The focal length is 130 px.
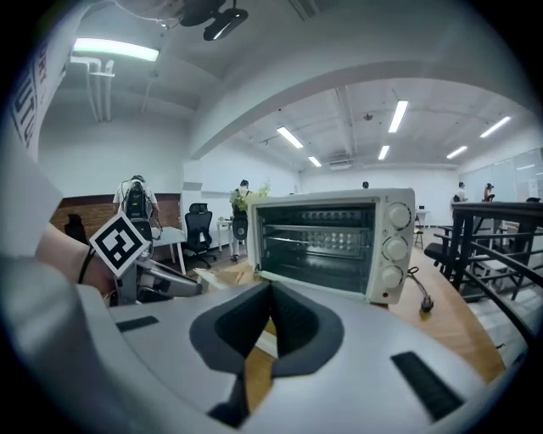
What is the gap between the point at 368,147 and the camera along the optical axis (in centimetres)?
410.1

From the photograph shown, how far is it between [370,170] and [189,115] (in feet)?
20.796

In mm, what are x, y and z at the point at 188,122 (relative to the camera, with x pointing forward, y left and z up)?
(2127, 1873, 2104)

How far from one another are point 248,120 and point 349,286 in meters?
1.816

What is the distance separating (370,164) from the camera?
4.399 meters

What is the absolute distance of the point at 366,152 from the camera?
4.286 meters

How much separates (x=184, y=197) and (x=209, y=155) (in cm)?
115.0

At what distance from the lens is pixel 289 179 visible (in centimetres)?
539.3

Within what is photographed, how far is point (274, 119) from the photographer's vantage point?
2.889 m

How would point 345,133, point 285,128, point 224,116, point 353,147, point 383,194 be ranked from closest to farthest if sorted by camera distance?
point 383,194
point 224,116
point 285,128
point 345,133
point 353,147

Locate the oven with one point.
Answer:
(339,241)

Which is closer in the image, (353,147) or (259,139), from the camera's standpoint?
(259,139)

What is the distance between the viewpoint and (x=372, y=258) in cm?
21.3

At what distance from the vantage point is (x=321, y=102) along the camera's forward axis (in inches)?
87.65

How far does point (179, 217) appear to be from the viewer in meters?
2.315

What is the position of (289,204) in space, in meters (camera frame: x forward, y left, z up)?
(0.310, -0.040, 0.031)

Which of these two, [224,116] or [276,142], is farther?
[276,142]

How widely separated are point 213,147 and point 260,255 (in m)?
2.250
